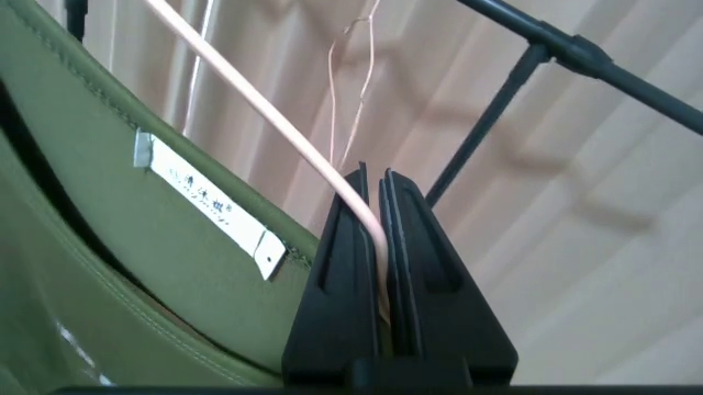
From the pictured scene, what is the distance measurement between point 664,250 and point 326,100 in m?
0.671

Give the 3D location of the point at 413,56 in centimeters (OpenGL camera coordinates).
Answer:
(11.3, 25.1, -63.4)

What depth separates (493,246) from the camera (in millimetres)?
808

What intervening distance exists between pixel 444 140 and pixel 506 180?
0.155 meters

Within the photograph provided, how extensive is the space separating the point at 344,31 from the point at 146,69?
0.429 metres

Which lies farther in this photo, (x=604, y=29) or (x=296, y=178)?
(x=296, y=178)

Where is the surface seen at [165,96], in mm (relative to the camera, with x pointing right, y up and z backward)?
(-410, 226, -787)

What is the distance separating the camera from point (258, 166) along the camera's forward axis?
2.794 feet

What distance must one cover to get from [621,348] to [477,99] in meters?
0.585

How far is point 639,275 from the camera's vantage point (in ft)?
2.150

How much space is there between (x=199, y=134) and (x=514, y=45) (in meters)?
0.676

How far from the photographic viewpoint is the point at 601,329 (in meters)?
0.718

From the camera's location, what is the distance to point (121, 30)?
700 mm

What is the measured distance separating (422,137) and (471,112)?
0.339 feet

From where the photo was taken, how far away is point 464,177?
29.31 inches

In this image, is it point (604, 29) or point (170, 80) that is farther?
point (170, 80)

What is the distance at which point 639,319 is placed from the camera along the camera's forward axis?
26.64 inches

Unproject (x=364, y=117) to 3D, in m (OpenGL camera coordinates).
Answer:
(0.028, 0.162, -0.728)

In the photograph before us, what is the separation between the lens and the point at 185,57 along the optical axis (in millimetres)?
740

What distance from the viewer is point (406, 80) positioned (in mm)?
661
